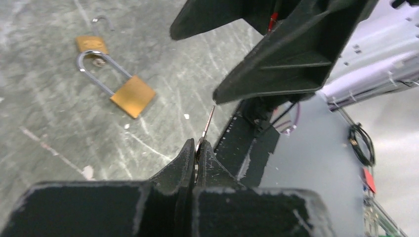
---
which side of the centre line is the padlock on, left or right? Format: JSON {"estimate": "left"}
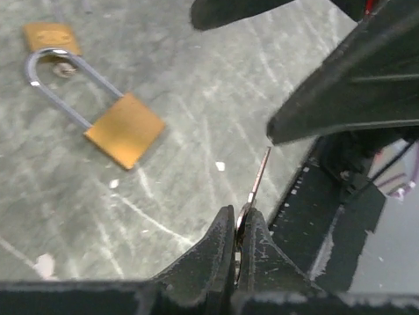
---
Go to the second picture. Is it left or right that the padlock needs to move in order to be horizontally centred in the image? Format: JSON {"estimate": "right"}
